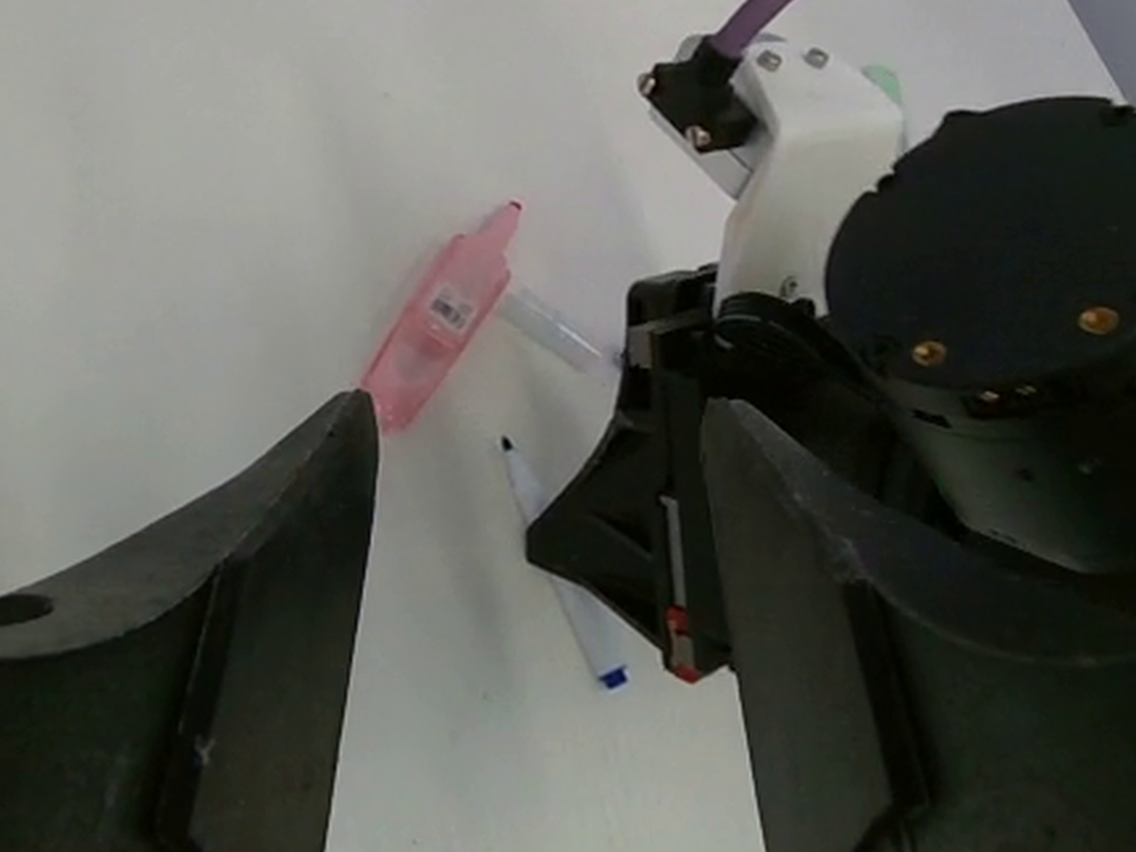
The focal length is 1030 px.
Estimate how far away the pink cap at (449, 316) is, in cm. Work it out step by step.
Real size ≈ 2.6 cm
Edges: (412, 291), (475, 334)
Size in the image = √((475 - 412)² + (334 - 291)²) = 76 px
Depth = focal length × real size / size in the image = 1030 × 2.6 / 76 = 35.2 cm
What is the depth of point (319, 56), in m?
0.395
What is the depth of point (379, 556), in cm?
30.9
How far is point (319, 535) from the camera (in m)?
0.111
